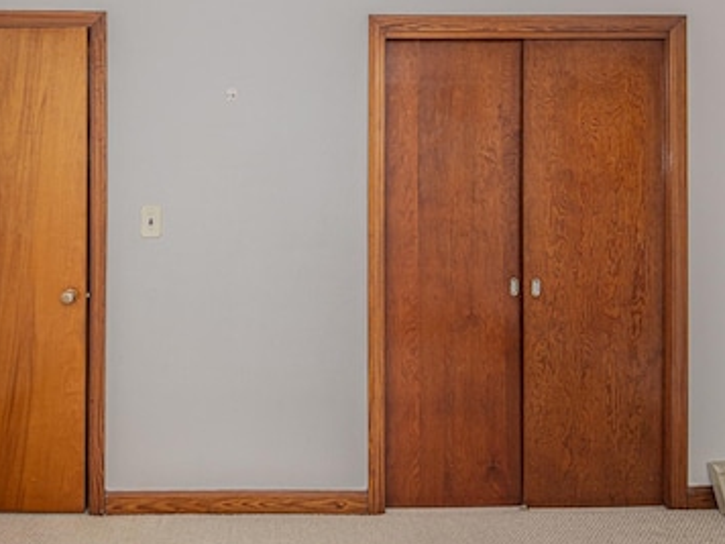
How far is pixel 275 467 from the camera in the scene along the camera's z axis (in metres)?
3.04

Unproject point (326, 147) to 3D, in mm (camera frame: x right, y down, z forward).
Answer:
(-149, -524, 2958)

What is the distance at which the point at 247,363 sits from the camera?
3018mm

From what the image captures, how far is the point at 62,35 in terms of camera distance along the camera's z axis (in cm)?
286

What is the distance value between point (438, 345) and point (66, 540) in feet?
5.38

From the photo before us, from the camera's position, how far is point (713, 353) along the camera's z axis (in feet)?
9.92

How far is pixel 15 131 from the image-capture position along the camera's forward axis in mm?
2886

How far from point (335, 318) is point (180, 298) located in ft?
2.14

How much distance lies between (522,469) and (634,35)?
1.88m

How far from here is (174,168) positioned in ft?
9.70

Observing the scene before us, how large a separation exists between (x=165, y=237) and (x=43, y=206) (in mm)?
502

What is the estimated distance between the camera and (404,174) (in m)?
2.97

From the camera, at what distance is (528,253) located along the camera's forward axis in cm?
298

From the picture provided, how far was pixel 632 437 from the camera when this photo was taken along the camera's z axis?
9.99 ft

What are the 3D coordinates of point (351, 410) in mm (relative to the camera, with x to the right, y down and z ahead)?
(-47, 576, 3022)

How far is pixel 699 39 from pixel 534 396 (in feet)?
5.42

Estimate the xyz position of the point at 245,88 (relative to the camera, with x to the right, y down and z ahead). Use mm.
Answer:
(-490, -769, 2939)

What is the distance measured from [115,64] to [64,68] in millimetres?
198
